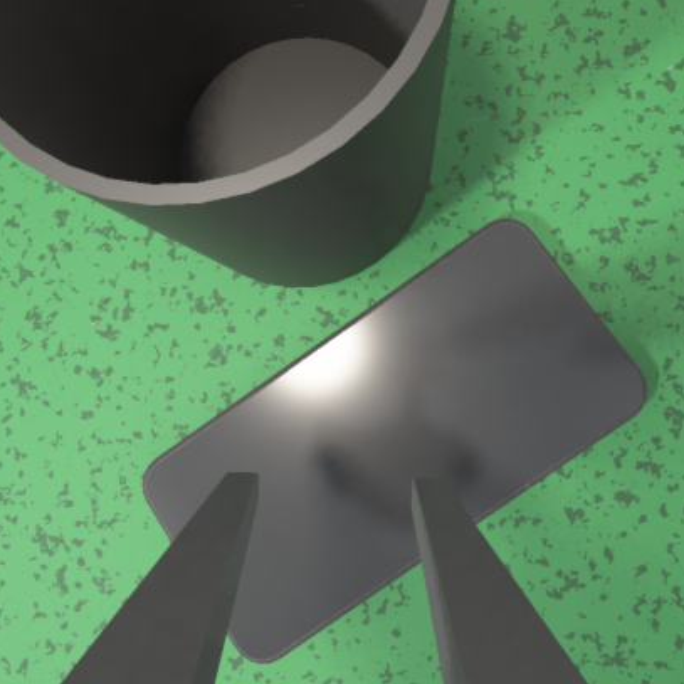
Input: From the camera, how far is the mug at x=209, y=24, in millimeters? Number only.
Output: 170
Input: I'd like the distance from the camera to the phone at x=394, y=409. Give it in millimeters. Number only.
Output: 181
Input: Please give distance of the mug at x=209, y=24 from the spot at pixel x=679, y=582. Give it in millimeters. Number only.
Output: 209
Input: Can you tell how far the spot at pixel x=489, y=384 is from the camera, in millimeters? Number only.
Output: 179
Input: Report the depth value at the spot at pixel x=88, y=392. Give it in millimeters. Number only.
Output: 200
